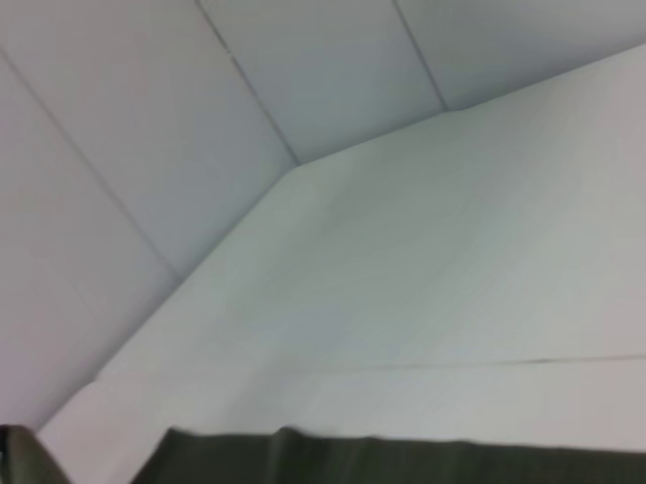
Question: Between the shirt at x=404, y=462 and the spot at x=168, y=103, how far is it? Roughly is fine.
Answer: Somewhere around 851 mm.

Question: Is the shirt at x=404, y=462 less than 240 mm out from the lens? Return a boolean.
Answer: False

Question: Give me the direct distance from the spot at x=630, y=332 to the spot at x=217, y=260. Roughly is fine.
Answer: Approximately 758 mm.

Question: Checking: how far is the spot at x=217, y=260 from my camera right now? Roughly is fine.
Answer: The camera is 1067 mm from the spot at x=217, y=260.

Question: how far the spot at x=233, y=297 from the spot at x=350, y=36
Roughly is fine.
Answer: Straight line: 501 mm.

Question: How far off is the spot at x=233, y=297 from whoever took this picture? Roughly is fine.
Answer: Roughly 881 mm.

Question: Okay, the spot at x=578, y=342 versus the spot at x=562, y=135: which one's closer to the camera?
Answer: The spot at x=578, y=342, I think.

